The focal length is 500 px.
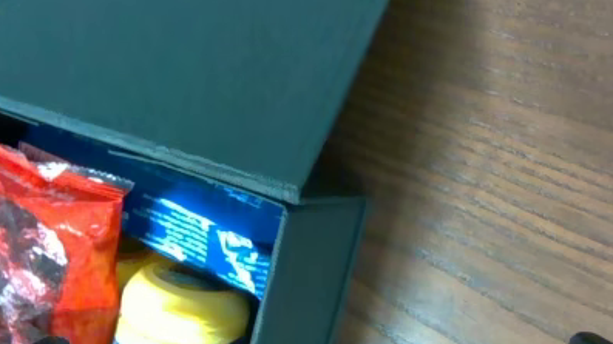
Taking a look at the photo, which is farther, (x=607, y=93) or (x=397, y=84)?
(x=397, y=84)

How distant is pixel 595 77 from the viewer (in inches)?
7.58

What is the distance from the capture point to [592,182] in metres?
0.192

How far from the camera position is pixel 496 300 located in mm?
206

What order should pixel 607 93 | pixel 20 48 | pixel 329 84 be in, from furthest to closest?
pixel 20 48
pixel 607 93
pixel 329 84

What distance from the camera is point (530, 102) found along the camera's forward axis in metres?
0.202

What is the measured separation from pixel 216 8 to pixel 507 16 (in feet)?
0.385

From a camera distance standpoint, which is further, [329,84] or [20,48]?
[20,48]

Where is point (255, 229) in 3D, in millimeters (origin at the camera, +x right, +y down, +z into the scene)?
(-21, 24, 209)

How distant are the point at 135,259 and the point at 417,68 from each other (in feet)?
0.516

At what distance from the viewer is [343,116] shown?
23.4cm

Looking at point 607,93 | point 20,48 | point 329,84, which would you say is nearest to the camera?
point 329,84

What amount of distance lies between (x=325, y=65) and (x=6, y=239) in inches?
6.31

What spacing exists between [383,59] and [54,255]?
165mm

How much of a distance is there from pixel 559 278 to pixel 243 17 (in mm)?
161

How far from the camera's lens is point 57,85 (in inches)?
8.00

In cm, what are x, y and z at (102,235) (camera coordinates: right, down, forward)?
(-8.4, 2.6, 20.7)

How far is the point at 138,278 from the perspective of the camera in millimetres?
218

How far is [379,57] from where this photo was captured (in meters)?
0.227

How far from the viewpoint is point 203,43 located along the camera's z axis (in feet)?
0.628

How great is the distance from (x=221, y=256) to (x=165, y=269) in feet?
0.107

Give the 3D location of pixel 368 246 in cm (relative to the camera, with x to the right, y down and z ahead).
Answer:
(2.8, 3.4, 22.8)
